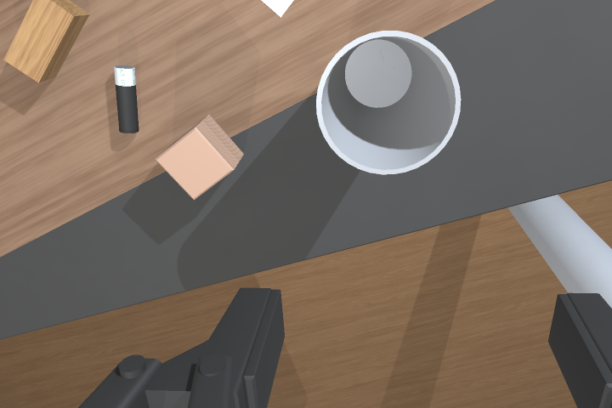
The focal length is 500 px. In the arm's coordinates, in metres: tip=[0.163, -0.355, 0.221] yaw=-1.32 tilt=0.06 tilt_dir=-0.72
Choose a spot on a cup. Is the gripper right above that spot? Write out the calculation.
Cup: at (388, 102)
Going straight down, the gripper lands at: (370, 87)
Gap right in the image ≈ 0.015 m
Gap up in the image ≈ -0.011 m
Image right, in the arm's axes = (cos(yaw), sin(yaw)) = (cos(-1.32), sin(-1.32)) = (0.248, -0.969)
Image up, in the arm's axes = (-sin(yaw), cos(yaw)) = (0.969, 0.248)
Move = gap right · image right + gap up · image up = 0.015 · (0.248, -0.969) + (-0.011) · (0.969, 0.248) = (-0.007, -0.017) m
Target = tip + move = (0.163, -0.355) + (-0.007, -0.017) = (0.156, -0.372) m
Length of the move = √((-0.007)² + (-0.017)²) = 0.018 m
Lined up (within 0.02 m)? 0.018 < 0.02, so yes
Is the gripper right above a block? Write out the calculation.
Block: at (201, 157)
Going straight down, the gripper lands at: (370, 87)
Gap right in the image ≈ -0.127 m
Gap up in the image ≈ -0.043 m
Image right, in the arm's axes = (cos(yaw), sin(yaw)) = (cos(-1.32), sin(-1.32)) = (0.248, -0.969)
Image up, in the arm's axes = (-sin(yaw), cos(yaw)) = (0.969, 0.248)
Move = gap right · image right + gap up · image up = -0.127 · (0.248, -0.969) + (-0.043) · (0.969, 0.248) = (-0.073, 0.112) m
Target = tip + move = (0.163, -0.355) + (-0.073, 0.112) = (0.090, -0.243) m
Length of the move = √((-0.073)² + 0.112²) = 0.134 m
Lined up (within 0.02 m)? 0.134 ≥ 0.02, so no
